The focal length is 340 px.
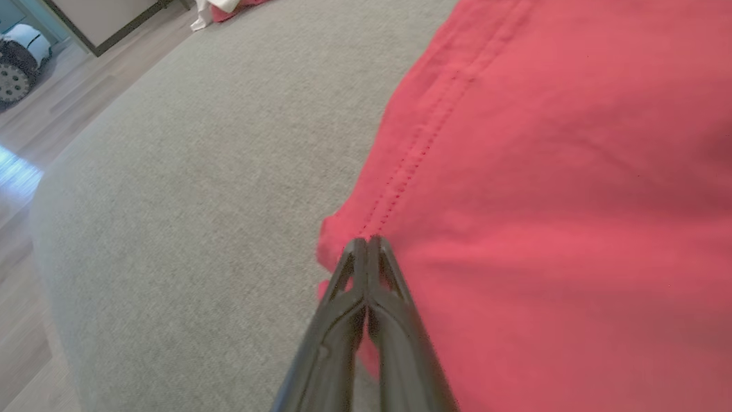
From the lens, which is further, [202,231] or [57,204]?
[57,204]

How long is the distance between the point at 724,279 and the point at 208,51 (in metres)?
0.382

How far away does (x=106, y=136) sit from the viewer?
1.012ft

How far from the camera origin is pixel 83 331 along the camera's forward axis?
0.191 metres

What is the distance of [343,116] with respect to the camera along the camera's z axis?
0.188m

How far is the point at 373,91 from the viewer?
0.625 ft

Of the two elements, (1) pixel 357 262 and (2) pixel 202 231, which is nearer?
(1) pixel 357 262

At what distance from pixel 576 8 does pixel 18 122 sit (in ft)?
8.163

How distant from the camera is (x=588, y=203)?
0.279ft

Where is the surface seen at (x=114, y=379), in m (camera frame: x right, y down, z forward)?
(-0.126, 0.087, 0.162)

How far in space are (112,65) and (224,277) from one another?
206.3cm

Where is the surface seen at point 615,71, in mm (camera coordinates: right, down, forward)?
(68, -37, 93)

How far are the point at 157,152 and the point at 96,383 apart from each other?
0.508 feet

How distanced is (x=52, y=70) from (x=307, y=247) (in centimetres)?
287.0

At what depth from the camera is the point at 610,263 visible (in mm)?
78

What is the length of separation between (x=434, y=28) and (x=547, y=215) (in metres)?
0.162

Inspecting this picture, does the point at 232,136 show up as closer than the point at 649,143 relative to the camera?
No

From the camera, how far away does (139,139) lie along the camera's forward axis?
0.899 feet

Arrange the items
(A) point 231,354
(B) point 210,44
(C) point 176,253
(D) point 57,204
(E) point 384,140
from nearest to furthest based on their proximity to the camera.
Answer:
(E) point 384,140, (A) point 231,354, (C) point 176,253, (D) point 57,204, (B) point 210,44

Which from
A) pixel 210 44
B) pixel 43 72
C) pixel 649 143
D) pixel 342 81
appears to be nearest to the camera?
pixel 649 143

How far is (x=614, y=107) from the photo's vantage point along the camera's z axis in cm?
8.8

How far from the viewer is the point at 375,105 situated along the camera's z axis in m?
0.183

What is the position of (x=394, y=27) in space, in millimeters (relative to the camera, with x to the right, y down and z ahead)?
(18, -115, 225)
